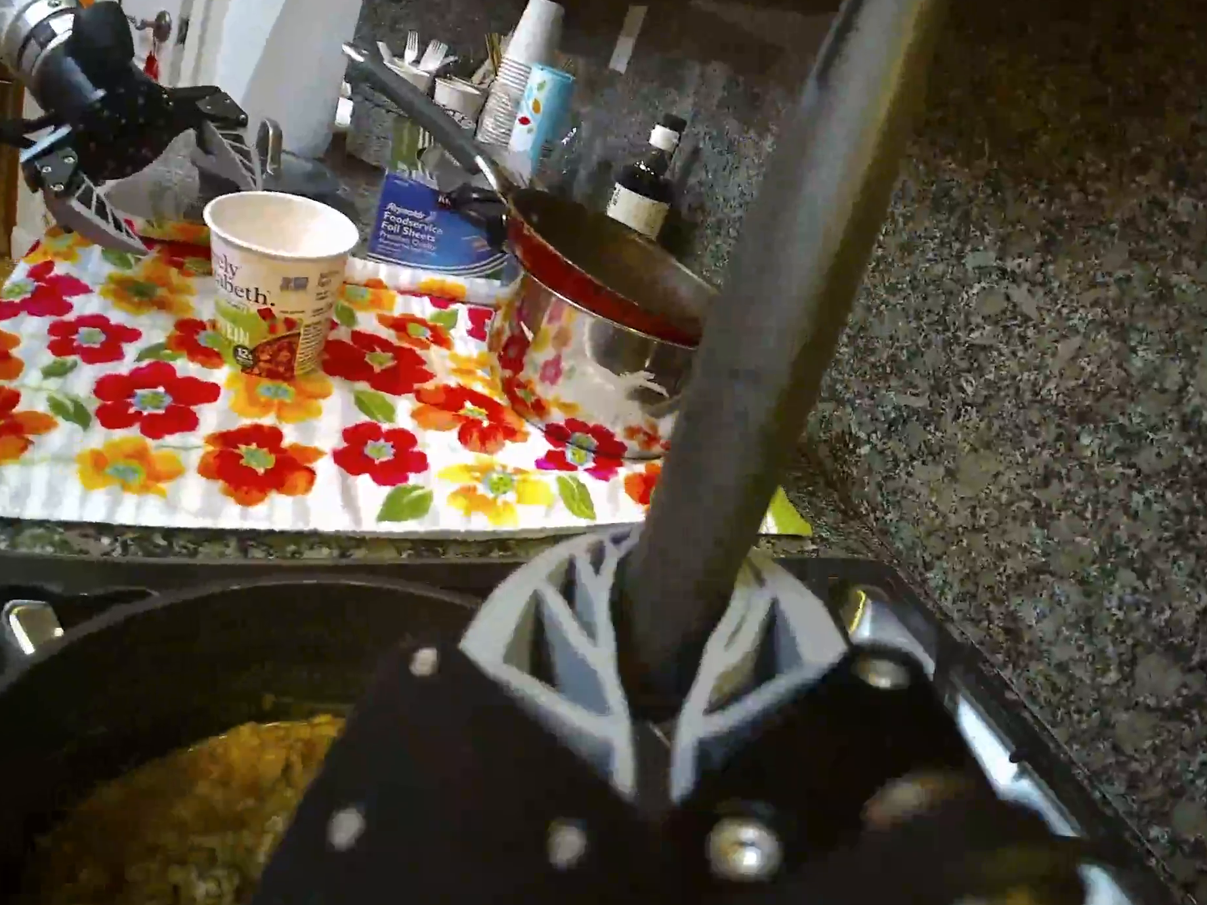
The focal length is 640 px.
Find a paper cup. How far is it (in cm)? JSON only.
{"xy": [260, 267], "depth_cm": 34.2}
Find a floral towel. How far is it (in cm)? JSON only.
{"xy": [91, 402], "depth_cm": 30.1}
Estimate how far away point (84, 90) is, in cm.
33.9
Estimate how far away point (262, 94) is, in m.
0.686
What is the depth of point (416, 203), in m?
0.564
